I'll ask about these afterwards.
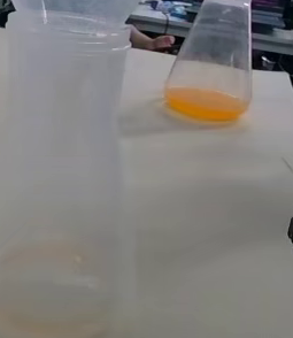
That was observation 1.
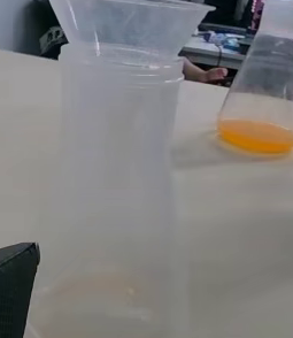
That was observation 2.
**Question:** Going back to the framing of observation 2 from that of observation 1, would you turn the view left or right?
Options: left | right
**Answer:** left

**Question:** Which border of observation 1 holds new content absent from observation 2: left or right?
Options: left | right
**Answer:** right

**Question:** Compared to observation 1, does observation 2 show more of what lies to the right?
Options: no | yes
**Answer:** no

